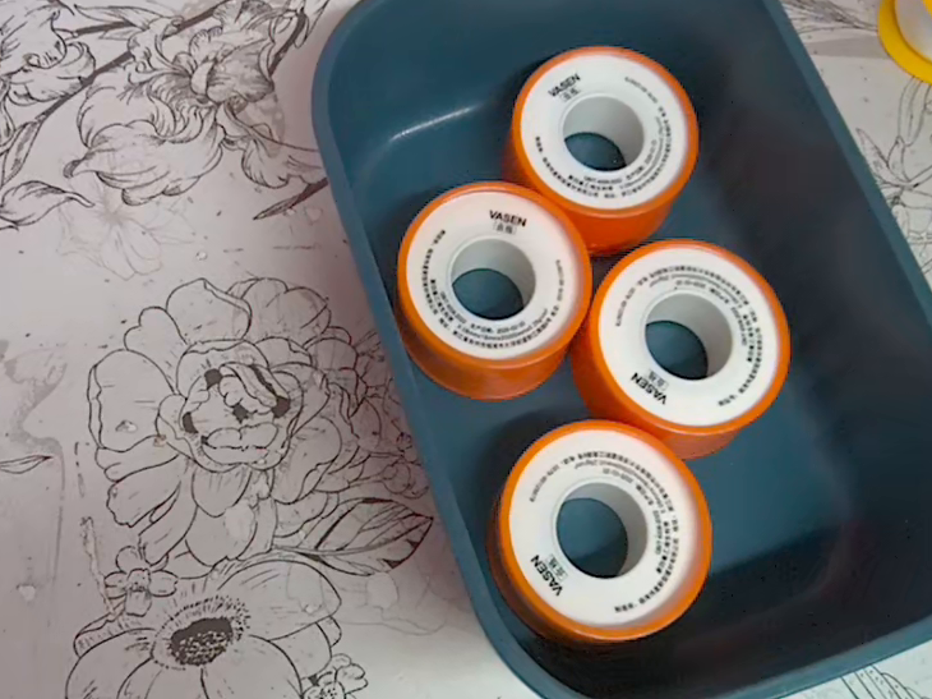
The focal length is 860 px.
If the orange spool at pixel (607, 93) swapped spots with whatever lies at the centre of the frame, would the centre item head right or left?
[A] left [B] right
B
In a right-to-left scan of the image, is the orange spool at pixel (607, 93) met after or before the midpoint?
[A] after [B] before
B
